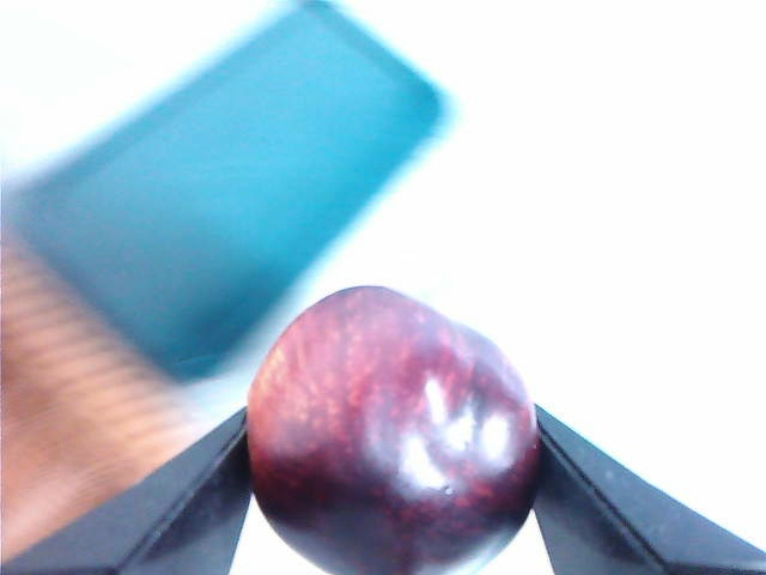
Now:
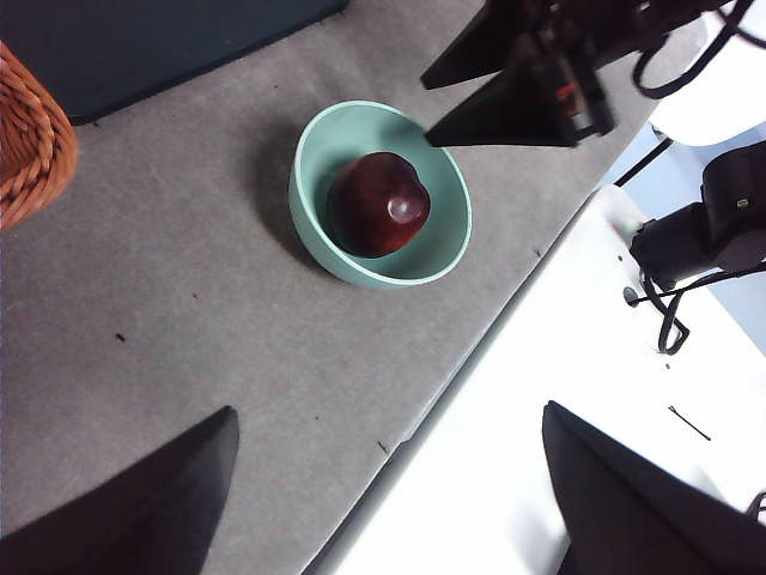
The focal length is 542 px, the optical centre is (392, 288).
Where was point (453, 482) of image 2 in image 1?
out of view
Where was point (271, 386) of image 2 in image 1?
out of view
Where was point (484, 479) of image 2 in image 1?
out of view
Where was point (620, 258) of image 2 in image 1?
out of view
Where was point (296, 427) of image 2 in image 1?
out of view
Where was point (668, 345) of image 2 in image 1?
out of view
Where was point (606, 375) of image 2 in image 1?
out of view
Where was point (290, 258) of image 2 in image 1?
hidden
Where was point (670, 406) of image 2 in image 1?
out of view
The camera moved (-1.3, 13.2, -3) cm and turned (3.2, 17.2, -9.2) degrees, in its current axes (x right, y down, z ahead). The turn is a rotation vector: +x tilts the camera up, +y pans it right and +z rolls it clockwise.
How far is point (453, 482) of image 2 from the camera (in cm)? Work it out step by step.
Match in image 1: out of view, so can't triangulate
Estimated depth ≈ 35.1 cm
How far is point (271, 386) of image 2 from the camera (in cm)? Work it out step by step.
Match in image 1: out of view, so can't triangulate
Estimated depth ≈ 31.1 cm
